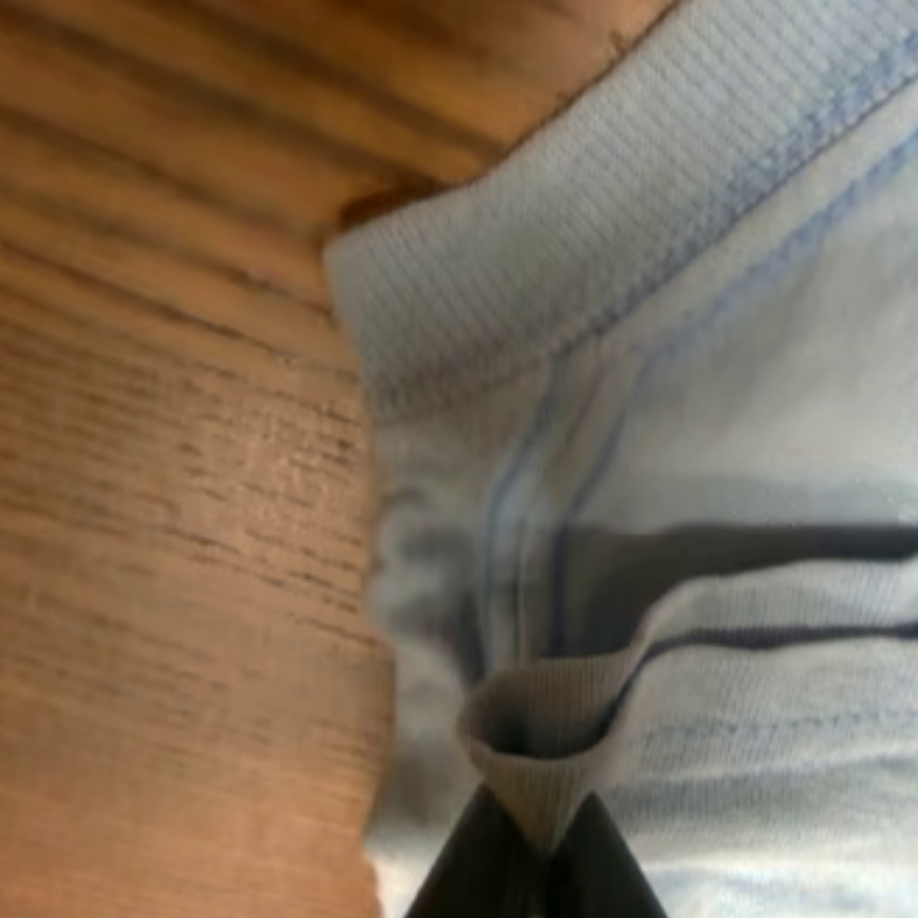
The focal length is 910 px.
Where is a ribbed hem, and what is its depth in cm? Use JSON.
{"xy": [505, 267], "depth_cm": 9.0}
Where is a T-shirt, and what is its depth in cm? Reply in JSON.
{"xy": [897, 359], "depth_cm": 9.8}
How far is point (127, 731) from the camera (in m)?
0.126
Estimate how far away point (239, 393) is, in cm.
9.8
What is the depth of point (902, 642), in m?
0.119
